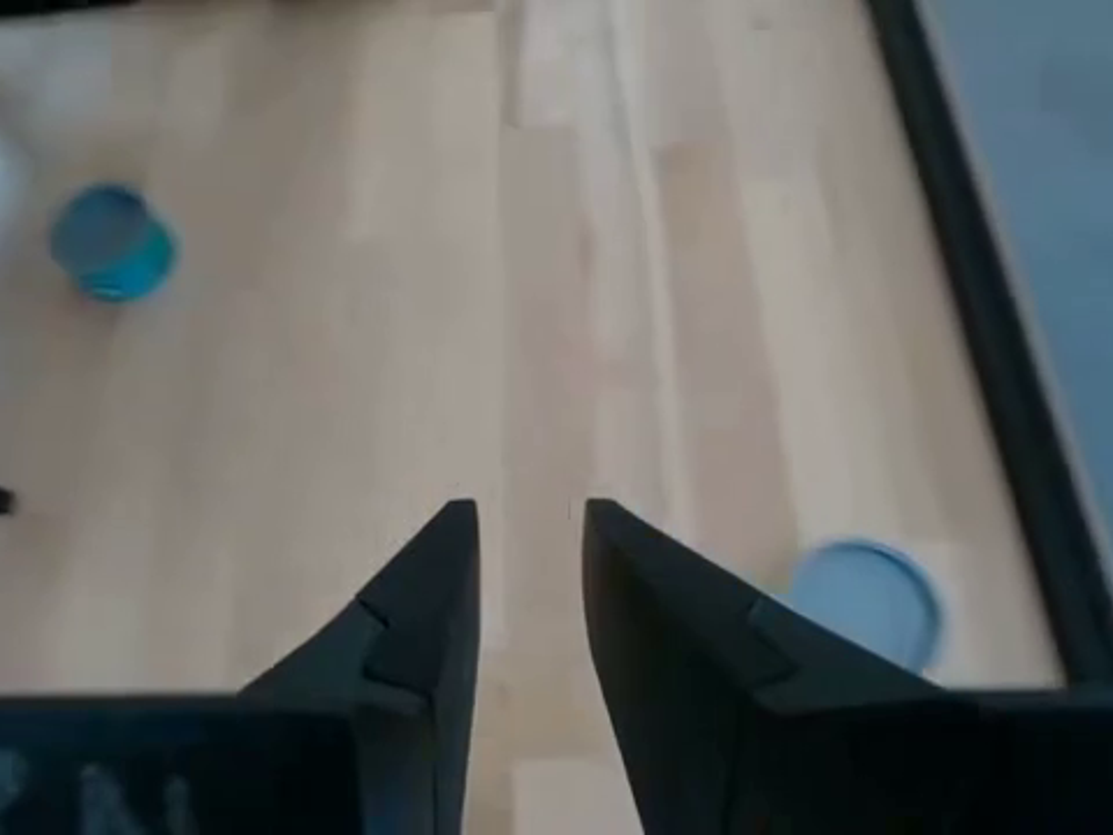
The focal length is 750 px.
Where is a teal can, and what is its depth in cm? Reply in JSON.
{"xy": [112, 235], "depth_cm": 44.9}
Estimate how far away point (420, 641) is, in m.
0.065
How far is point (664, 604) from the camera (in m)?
0.075
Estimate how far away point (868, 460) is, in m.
0.373
